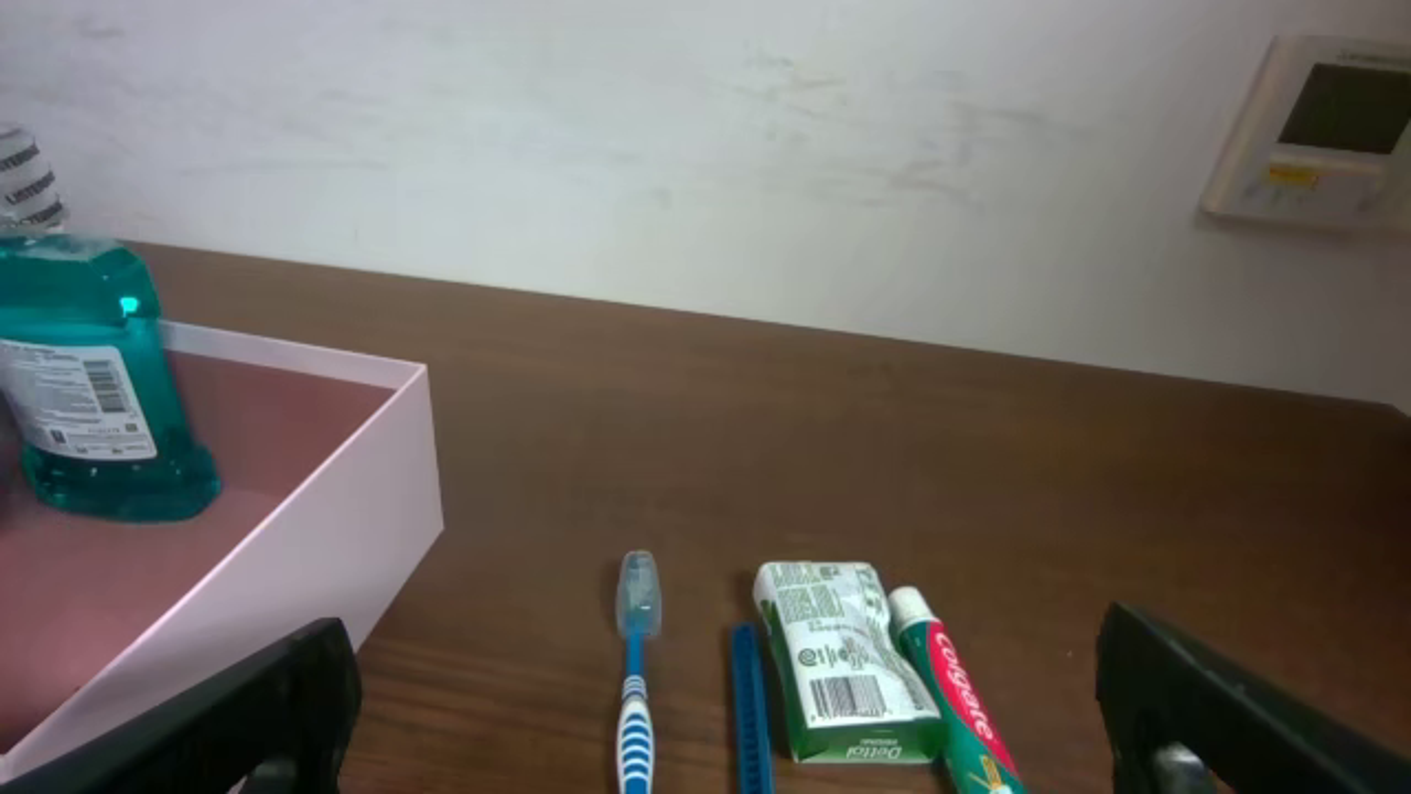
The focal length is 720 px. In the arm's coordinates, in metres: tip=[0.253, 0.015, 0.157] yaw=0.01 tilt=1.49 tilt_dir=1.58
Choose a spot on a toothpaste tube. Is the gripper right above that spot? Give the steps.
Toothpaste tube: at (977, 757)
Where the gripper would land: below the picture
Gap right in the picture ≈ 0.114 m
Gap up in the picture ≈ 0.094 m
Picture right, in the arm's axes = (cos(yaw), sin(yaw)) = (cos(0.01), sin(0.01)) = (1.000, 0.010)
Picture up, in the arm's axes = (-sin(yaw), cos(yaw)) = (-0.010, 1.000)
Move = gap right · picture right + gap up · picture up = 0.114 · (1.000, 0.010) + 0.094 · (-0.010, 1.000) = (0.113, 0.095) m
New position = tip + move = (0.253, 0.015) + (0.113, 0.095) = (0.366, 0.110) m
Distance to move = √(0.113² + 0.095²) = 0.148 m
Lined up (within 0.02 m)? 0.148 ≥ 0.02, so no
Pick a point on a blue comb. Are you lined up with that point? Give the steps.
Blue comb: at (746, 671)
Where the gripper would land: below the picture
Gap right in the picture ≈ 0.034 m
Gap up in the picture ≈ 0.133 m
Picture right, in the arm's axes = (cos(yaw), sin(yaw)) = (cos(0.01), sin(0.01)) = (1.000, 0.010)
Picture up, in the arm's axes = (-sin(yaw), cos(yaw)) = (-0.010, 1.000)
Move = gap right · picture right + gap up · picture up = 0.034 · (1.000, 0.010) + 0.133 · (-0.010, 1.000) = (0.033, 0.133) m
New position = tip + move = (0.253, 0.015) + (0.033, 0.133) = (0.286, 0.148) m
Distance to move = √(0.033² + 0.133²) = 0.137 m
Lined up (within 0.02 m)? 0.137 ≥ 0.02, so no
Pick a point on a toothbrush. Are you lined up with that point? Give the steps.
Toothbrush: at (640, 594)
Where the gripper would land: below the picture
Gap right in the picture ≈ -0.011 m
Gap up in the picture ≈ 0.158 m
Picture right, in the arm's axes = (cos(yaw), sin(yaw)) = (cos(0.01), sin(0.01)) = (1.000, 0.010)
Picture up, in the arm's axes = (-sin(yaw), cos(yaw)) = (-0.010, 1.000)
Move = gap right · picture right + gap up · picture up = -0.011 · (1.000, 0.010) + 0.158 · (-0.010, 1.000) = (-0.013, 0.158) m
New position = tip + move = (0.253, 0.015) + (-0.013, 0.158) = (0.240, 0.173) m
Distance to move = √((-0.013)² + 0.158²) = 0.159 m
Lined up (within 0.02 m)? 0.159 ≥ 0.02, so no
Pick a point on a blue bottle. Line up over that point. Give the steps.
Blue bottle: at (115, 462)
Where the gripper would land: below the picture
Gap right in the picture ≈ -0.249 m
Gap up in the picture ≈ 0.192 m
Picture right, in the arm's axes = (cos(yaw), sin(yaw)) = (cos(0.01), sin(0.01)) = (1.000, 0.010)
Picture up, in the arm's axes = (-sin(yaw), cos(yaw)) = (-0.010, 1.000)
Move = gap right · picture right + gap up · picture up = -0.249 · (1.000, 0.010) + 0.192 · (-0.010, 1.000) = (-0.251, 0.190) m
New position = tip + move = (0.253, 0.015) + (-0.251, 0.190) = (0.002, 0.205) m
Distance to move = √((-0.251)² + 0.190²) = 0.315 m
Already lined up (within 0.02 m)? 0.315 ≥ 0.02, so no
